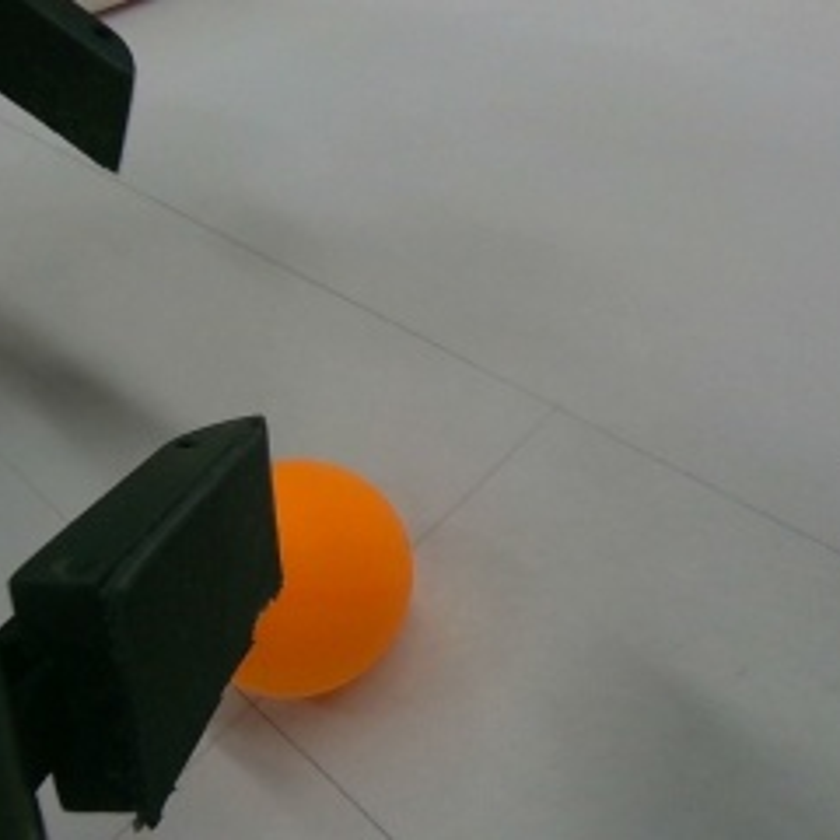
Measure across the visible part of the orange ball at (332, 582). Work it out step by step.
Real span ~ 3.6 cm
Edges: (312, 693), (353, 473)
Span in the image = sqrt((353 - 312)**2 + (693 - 473)**2) = 224 px
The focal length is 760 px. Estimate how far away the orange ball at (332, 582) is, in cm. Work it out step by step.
Depth = focal length * real span / span in the image = 760 * 3.6 / 224 = 12.2 cm
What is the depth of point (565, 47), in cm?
33.2
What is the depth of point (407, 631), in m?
0.15
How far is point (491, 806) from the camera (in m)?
0.12
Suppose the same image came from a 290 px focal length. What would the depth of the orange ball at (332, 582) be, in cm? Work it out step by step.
Depth = focal length * real span / span in the image = 290 * 3.6 / 224 = 4.7 cm
